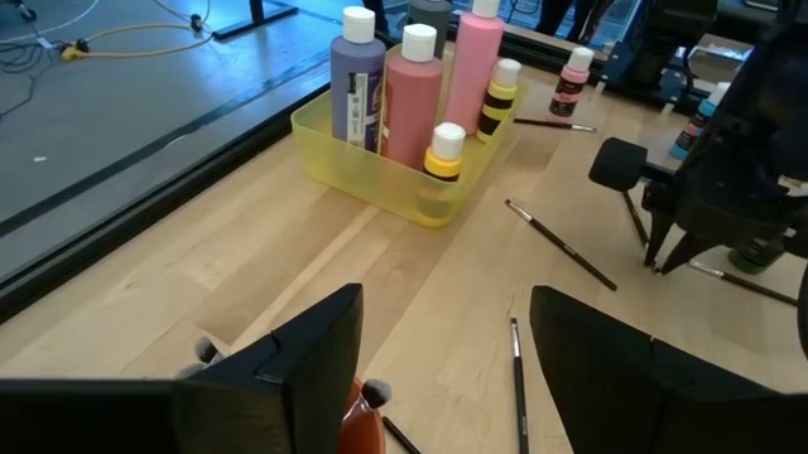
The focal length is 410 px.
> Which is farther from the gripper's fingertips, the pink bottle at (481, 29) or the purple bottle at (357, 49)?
The pink bottle.
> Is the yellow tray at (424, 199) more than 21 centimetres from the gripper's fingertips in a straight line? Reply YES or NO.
YES.
